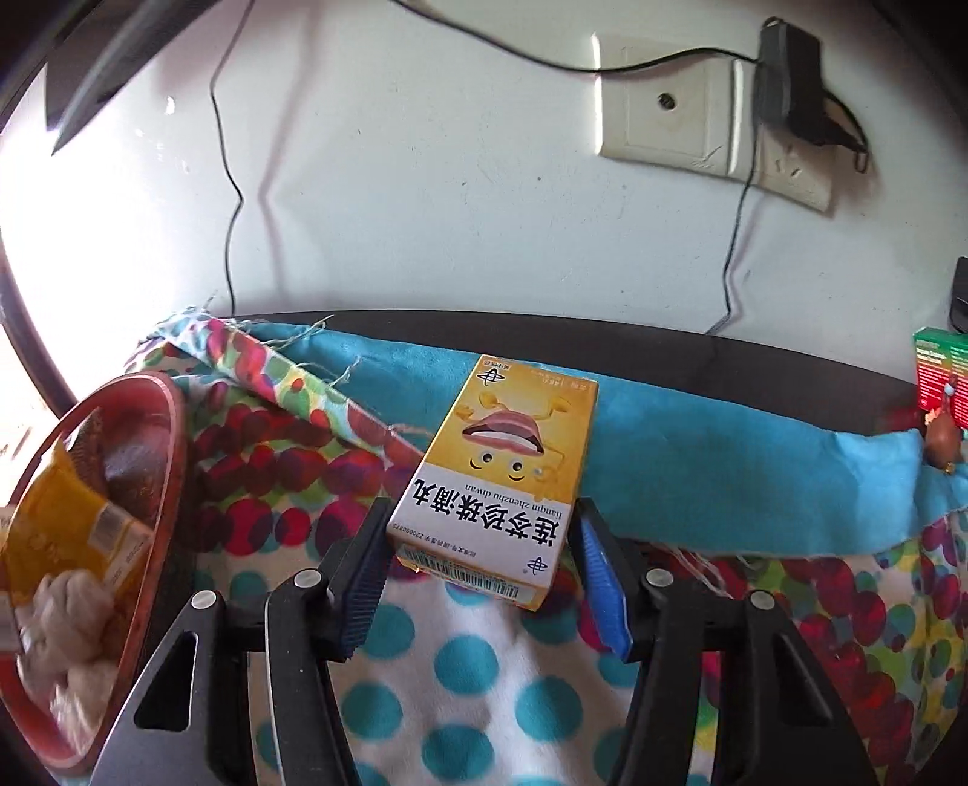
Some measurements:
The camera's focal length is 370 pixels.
1. To put the plain blue cloth at [683, 470] where the yellow cardboard medicine box at [482, 514] is, should it go right or left in the photo?
Left
2. Which way does the yellow cardboard medicine box at [482, 514] need to move relative to the camera to reach the plain blue cloth at [683, 470], farther or closer?
Farther
3. Check this for me: is the yellow cardboard medicine box at [482, 514] wider than 0.09m? Answer yes or no.
No
